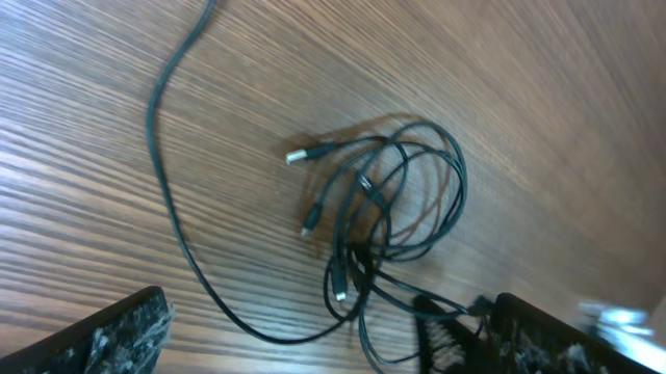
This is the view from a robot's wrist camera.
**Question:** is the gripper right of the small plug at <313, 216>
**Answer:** yep

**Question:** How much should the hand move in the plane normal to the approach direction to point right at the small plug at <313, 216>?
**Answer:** 15 mm left, then 60 mm down

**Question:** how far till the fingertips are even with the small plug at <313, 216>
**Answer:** 149 mm

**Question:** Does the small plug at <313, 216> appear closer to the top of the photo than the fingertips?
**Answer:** yep

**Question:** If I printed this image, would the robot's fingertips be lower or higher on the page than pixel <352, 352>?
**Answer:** higher

